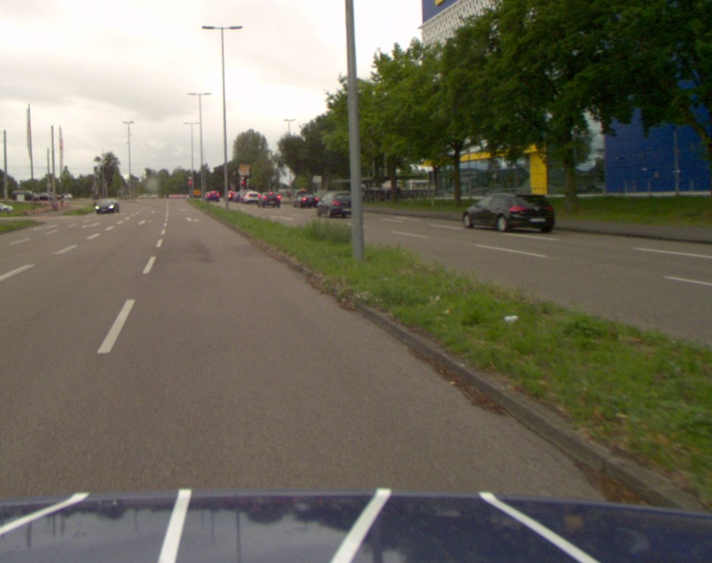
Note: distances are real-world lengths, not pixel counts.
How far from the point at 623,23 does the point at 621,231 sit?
281 inches

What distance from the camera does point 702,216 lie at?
2827cm

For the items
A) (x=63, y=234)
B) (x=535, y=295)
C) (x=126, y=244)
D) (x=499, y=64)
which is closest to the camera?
(x=535, y=295)

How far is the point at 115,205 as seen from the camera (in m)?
53.7

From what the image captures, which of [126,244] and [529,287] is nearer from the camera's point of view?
[529,287]

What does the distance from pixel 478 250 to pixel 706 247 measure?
24.2 ft

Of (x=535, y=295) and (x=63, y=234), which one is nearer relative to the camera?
(x=535, y=295)

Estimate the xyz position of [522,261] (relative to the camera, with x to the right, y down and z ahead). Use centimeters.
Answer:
(321, -52, 1400)

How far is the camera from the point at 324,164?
7468cm

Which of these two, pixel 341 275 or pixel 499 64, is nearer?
pixel 341 275

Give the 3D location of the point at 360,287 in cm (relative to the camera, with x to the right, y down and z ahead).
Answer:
(-5, 6, 877)

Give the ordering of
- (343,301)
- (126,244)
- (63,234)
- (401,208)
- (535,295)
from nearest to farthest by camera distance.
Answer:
(343,301)
(535,295)
(126,244)
(63,234)
(401,208)

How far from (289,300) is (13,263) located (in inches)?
375

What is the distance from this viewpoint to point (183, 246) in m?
17.9

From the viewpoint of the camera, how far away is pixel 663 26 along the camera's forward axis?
91.5ft

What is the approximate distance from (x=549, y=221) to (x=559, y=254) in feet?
20.9

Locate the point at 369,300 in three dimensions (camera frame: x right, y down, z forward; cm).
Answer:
(6, 22, 787)

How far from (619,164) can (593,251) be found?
41.6m

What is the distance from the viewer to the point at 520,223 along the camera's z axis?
22.4 metres

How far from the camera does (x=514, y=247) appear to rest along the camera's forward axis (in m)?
17.5

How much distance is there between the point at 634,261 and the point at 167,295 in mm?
10065

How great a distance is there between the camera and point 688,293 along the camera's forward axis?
10.3 meters

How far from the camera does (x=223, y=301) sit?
8952mm
